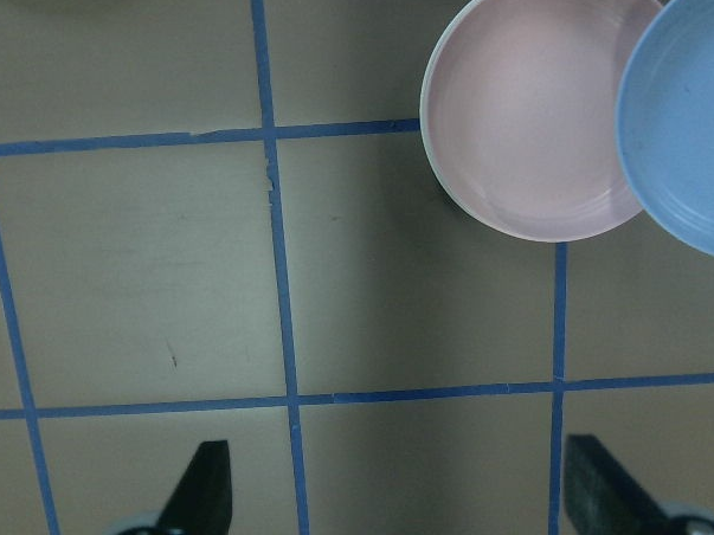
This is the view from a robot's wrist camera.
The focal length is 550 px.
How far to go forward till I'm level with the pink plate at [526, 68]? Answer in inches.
Close to 11.5 in.
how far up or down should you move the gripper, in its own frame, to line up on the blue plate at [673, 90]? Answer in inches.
Shift 5.7 in up.
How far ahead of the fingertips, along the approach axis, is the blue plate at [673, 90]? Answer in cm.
Roughly 24.4 cm.
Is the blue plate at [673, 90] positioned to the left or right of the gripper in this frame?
Right.
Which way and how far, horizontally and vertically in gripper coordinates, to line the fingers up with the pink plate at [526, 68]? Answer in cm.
It's 12.2 cm right and 17.1 cm up in the gripper's frame.
